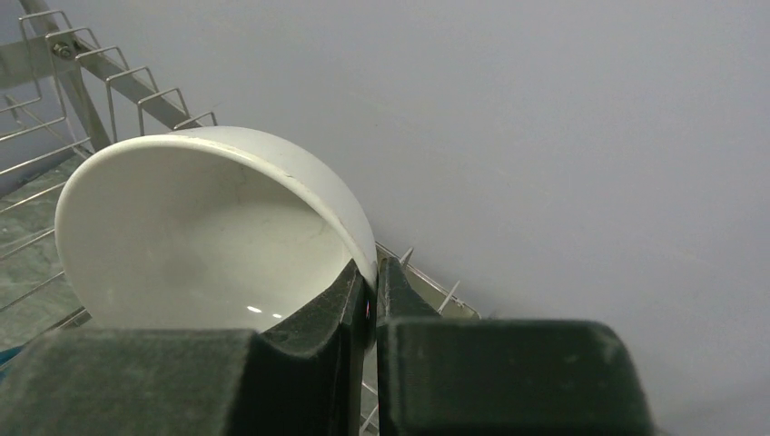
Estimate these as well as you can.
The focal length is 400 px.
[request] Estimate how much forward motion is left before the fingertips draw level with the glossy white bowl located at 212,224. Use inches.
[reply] 0.9 in
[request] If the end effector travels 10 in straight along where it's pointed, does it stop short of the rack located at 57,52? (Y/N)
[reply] N
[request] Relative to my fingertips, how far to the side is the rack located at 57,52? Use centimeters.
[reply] Left 24.5 cm
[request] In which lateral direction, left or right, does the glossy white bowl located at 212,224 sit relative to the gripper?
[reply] Left
